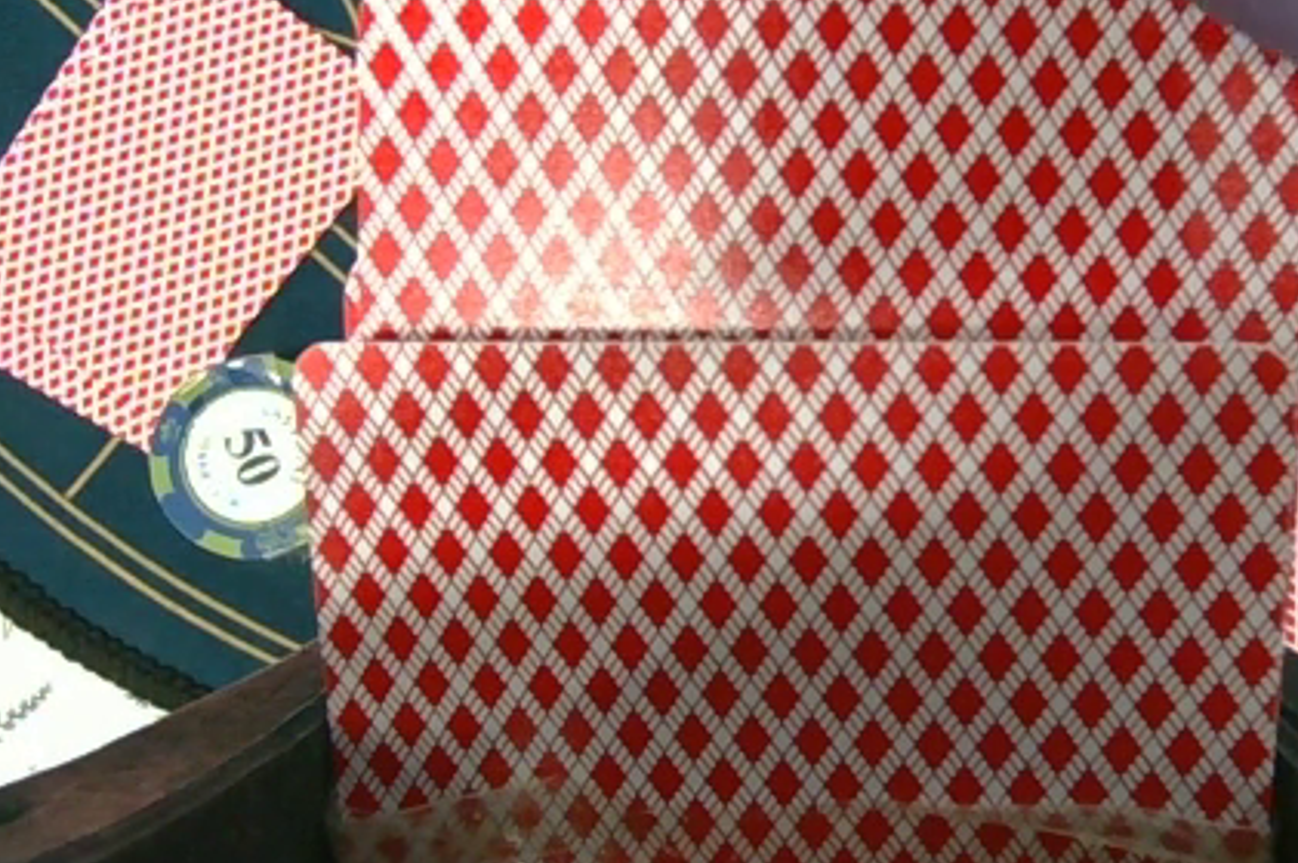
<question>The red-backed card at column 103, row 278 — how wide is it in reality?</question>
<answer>The estimated width of the red-backed card at column 103, row 278 is 6.3 cm.</answer>
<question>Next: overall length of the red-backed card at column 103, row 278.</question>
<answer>At full length, the red-backed card at column 103, row 278 measures close to 9.6 cm.</answer>
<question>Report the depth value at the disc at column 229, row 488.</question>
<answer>The distance between the lens and the disc at column 229, row 488 is 26.2 cm.</answer>
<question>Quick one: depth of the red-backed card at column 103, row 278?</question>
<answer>The depth at the red-backed card at column 103, row 278 is 28.5 cm.</answer>
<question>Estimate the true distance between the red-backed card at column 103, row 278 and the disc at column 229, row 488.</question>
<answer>Taking depth into account, the red-backed card at column 103, row 278 and the disc at column 229, row 488 are 6.2 cm apart.</answer>
